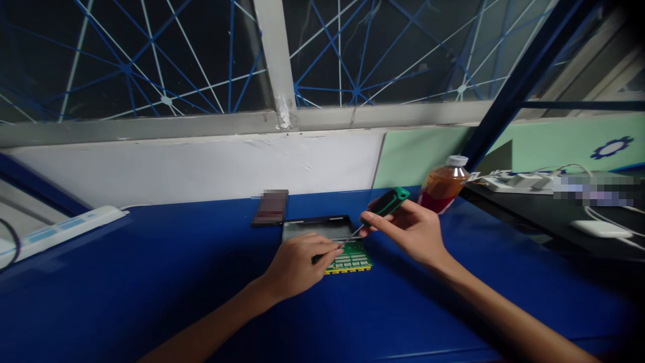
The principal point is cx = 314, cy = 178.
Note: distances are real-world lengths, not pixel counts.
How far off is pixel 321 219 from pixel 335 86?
17.76 inches

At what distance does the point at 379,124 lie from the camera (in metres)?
0.473

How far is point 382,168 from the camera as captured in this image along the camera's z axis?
45.8cm

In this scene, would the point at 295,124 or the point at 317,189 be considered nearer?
the point at 295,124

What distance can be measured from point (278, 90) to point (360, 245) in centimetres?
47.8

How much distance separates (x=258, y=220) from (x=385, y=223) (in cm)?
29.9

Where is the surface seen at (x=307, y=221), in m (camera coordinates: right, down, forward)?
(-0.015, 0.131, 0.356)

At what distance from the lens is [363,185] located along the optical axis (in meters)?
0.508

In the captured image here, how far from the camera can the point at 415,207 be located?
19.8 cm

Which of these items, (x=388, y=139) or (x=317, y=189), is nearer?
(x=388, y=139)

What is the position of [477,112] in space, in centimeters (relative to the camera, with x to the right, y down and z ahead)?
(51.1, -27.1, 48.6)

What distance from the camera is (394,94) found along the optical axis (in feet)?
1.427

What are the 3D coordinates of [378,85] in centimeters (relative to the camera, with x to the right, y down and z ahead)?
(17.6, -32.9, 42.0)

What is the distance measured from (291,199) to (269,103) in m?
0.357

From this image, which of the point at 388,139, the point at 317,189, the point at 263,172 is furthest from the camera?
the point at 317,189

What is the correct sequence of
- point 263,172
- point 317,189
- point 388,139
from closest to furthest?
point 388,139, point 263,172, point 317,189

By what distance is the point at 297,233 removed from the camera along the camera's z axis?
34.5cm

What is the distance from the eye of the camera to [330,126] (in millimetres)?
468

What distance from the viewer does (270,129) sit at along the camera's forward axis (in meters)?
0.426

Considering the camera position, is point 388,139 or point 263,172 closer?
point 388,139

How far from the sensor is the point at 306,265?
202 mm

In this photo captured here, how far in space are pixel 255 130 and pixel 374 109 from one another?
35.0 cm

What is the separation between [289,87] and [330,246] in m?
0.444
